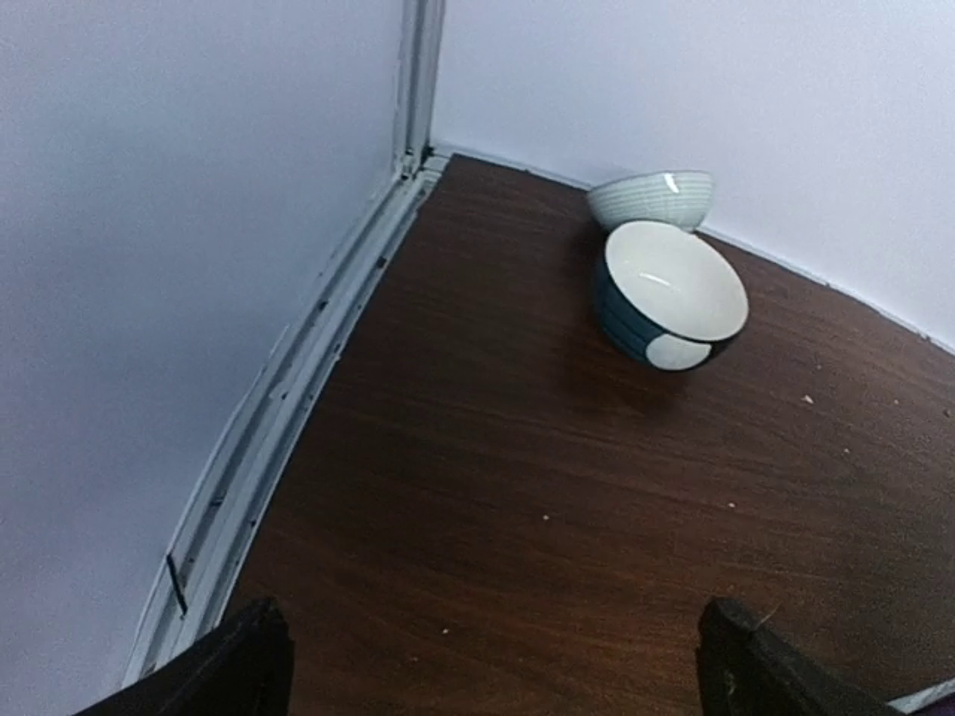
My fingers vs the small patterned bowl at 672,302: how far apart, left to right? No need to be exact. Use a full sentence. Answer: The left/right gap between the gripper fingers and the small patterned bowl at 672,302 measures 13 cm to the right.
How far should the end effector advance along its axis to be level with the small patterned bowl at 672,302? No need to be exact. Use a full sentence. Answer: The approach-axis offset between the TCP and the small patterned bowl at 672,302 is 28 cm.
